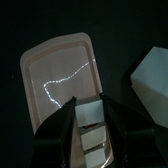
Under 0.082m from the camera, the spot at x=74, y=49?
No
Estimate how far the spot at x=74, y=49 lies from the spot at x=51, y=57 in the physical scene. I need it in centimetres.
4.3cm
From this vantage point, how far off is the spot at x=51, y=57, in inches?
7.3in
